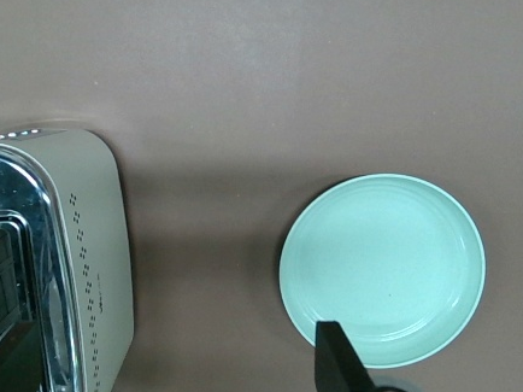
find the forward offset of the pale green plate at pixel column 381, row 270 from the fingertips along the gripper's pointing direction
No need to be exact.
303 mm

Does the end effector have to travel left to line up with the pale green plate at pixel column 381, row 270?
No

